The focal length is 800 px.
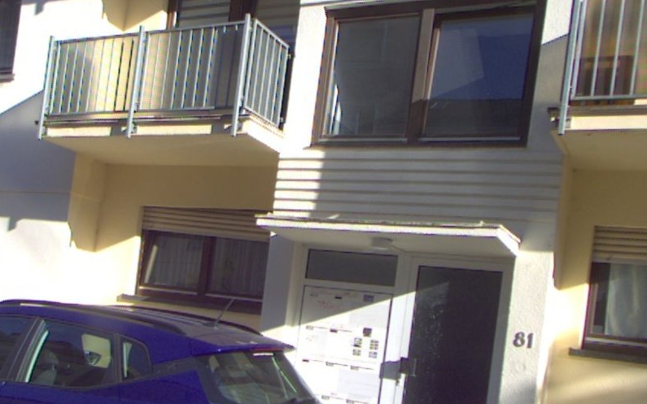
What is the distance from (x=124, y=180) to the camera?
10.1 meters

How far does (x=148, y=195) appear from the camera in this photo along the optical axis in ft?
32.6

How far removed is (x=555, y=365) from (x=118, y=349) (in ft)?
15.1

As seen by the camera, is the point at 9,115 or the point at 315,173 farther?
the point at 9,115

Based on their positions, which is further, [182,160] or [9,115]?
[9,115]

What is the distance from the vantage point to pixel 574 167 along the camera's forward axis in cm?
777

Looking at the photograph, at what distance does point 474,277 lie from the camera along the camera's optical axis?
305 inches

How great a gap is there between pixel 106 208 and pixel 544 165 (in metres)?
5.40

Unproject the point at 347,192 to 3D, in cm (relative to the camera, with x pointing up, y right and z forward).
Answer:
(8, 22, 825)

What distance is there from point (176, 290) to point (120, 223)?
3.86 ft

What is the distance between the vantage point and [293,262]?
8.35 metres

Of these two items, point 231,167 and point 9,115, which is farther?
point 9,115

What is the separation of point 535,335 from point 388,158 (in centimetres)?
211

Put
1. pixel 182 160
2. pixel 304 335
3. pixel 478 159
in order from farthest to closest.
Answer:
pixel 182 160, pixel 304 335, pixel 478 159

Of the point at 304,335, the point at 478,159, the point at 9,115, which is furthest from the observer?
the point at 9,115

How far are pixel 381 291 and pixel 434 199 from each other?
101cm

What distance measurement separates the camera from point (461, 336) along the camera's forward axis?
25.3ft

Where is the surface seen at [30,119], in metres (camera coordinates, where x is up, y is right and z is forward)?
(1.05, -3.77, 10.15)

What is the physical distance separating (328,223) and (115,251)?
379 centimetres

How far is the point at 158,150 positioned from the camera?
9.05m

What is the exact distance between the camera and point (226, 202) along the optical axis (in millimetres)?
9437

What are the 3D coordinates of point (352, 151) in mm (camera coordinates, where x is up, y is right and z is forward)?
(472, 268, 8283)

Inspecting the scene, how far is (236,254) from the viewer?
9.86m
